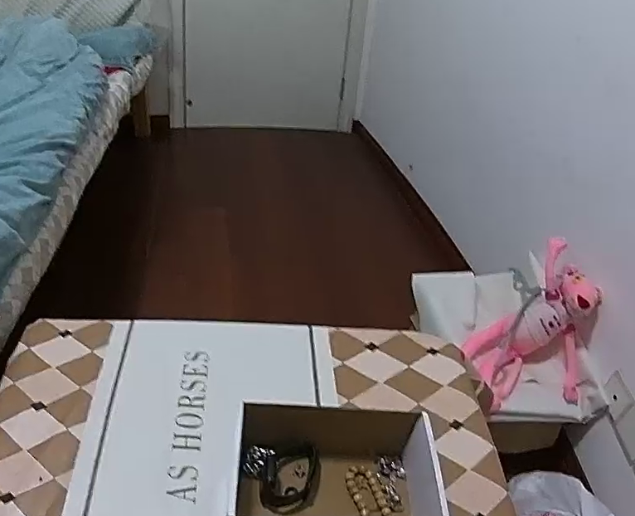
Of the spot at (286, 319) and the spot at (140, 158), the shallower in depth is the spot at (286, 319).
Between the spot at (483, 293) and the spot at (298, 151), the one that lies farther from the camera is the spot at (298, 151).
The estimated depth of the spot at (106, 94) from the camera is 140 centimetres.
